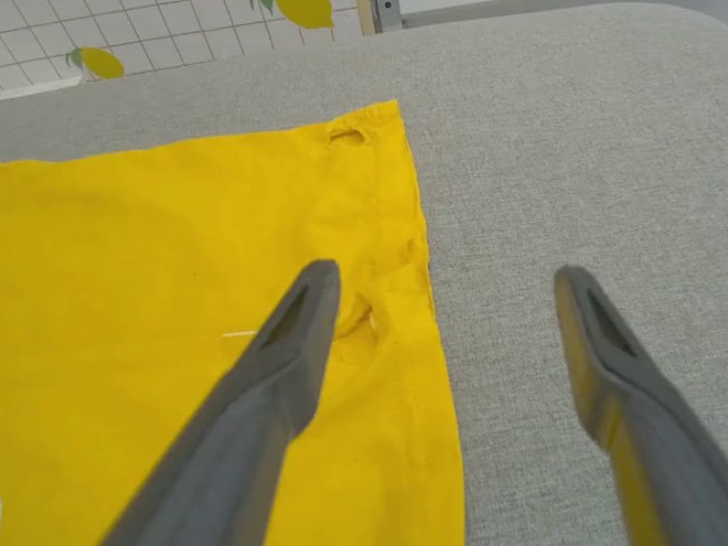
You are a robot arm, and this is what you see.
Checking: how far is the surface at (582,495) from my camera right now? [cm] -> 17.1 centimeters
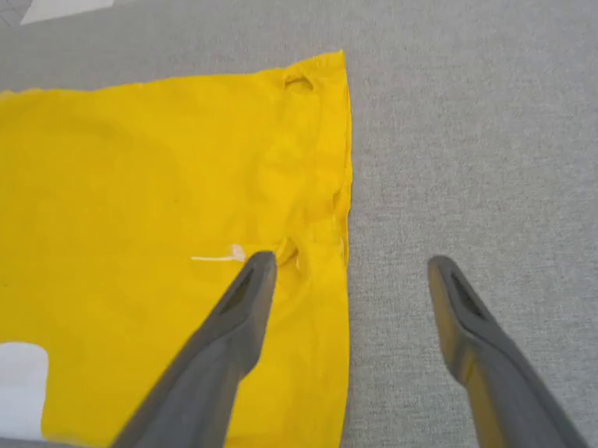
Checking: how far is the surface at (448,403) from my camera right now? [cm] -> 16.3 centimeters
